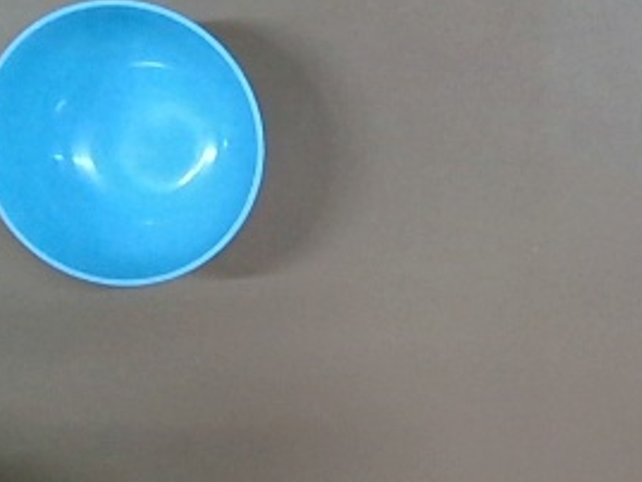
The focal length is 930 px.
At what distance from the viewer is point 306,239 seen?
0.50 metres

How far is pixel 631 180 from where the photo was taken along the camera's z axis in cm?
48.0

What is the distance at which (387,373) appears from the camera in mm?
508

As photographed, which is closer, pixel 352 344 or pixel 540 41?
pixel 540 41

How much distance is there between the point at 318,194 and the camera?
1.639 feet

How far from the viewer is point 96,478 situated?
0.53 metres

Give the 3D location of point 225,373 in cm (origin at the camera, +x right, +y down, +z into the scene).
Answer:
(-5.1, 7.3, 51.8)

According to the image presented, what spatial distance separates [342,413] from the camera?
0.51m

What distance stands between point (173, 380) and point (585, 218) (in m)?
0.24

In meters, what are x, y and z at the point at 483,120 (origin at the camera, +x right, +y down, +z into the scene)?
(0.086, -0.064, 0.485)

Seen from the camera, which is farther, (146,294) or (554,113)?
(146,294)

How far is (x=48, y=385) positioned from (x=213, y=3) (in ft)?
0.74

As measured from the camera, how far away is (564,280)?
0.49 metres

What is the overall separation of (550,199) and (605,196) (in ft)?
0.10

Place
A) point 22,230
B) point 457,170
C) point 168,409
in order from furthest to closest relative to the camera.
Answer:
point 168,409
point 457,170
point 22,230

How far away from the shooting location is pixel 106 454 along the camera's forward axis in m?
0.53

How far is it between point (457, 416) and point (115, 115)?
24.1cm

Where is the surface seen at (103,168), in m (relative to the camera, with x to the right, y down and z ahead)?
(-0.110, -0.037, 0.497)

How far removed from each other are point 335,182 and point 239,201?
6.0cm

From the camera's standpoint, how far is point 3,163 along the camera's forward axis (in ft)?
1.52

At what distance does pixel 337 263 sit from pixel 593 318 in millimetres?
143

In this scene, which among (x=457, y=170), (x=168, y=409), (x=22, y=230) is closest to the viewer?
(x=22, y=230)
